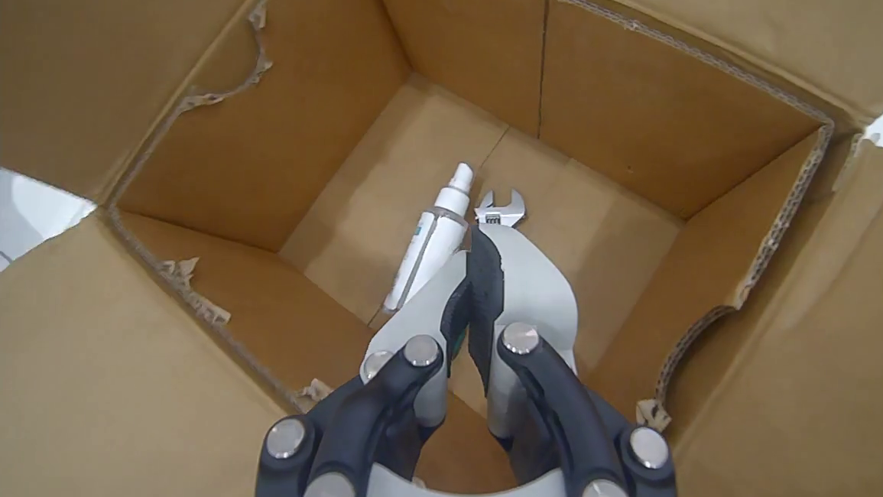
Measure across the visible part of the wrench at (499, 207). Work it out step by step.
Actual span ~ 4.2 cm
Endpoints: (475, 207), (525, 207)
Apparent span = 525 - 475 = 50 px
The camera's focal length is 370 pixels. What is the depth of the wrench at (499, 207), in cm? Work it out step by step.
Depth = focal length * actual span / apparent span = 370 * 4.2 / 50 = 31.1 cm
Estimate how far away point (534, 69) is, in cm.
23.2
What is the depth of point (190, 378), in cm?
15.5
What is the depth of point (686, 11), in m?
0.15
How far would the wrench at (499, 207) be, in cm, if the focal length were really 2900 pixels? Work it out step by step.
Depth = focal length * actual span / apparent span = 2900 * 4.2 / 50 = 243.6 cm
